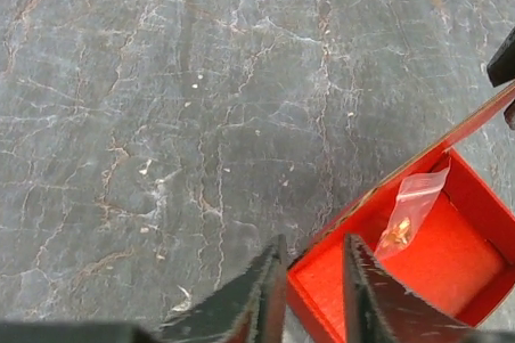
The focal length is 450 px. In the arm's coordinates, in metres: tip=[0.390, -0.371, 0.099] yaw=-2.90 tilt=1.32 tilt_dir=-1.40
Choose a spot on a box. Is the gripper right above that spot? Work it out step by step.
Box: at (471, 250)
Where the gripper would land: (272, 299)
Gap right in the image ≈ 0.120 m
Gap up in the image ≈ 0.034 m
Image right, in the arm's axes = (cos(yaw), sin(yaw)) = (cos(-2.90), sin(-2.90)) = (-0.971, -0.239)
Image up, in the arm's axes = (-sin(yaw), cos(yaw)) = (0.239, -0.971)
Move = gap right · image right + gap up · image up = 0.120 · (-0.971, -0.239) + 0.034 · (0.239, -0.971) = (-0.108, -0.062) m
New position = tip + move = (0.390, -0.371) + (-0.108, -0.062) = (0.282, -0.433) m
Length of the move = √((-0.108)² + (-0.062)²) = 0.125 m
Lined up (within 0.02 m)? 0.125 ≥ 0.02, so no
